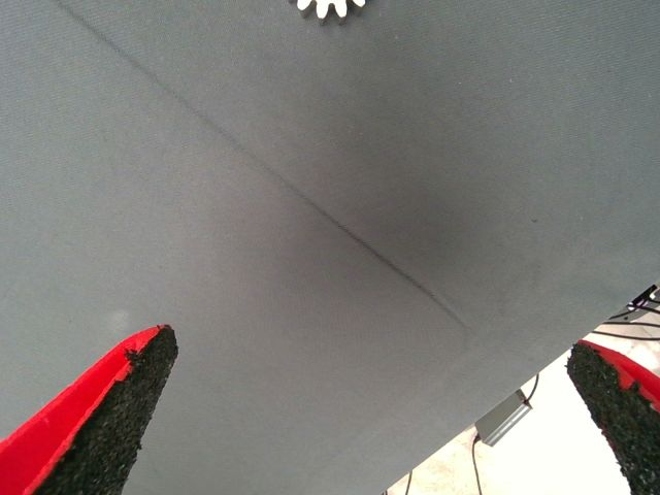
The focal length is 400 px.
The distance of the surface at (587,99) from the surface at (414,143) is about 0.087 m.
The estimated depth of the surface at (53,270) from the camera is 0.219 m.
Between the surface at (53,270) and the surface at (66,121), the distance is 0.084 m.
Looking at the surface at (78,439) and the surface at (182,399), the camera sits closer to the surface at (78,439).
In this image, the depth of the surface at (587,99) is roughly 0.193 m.
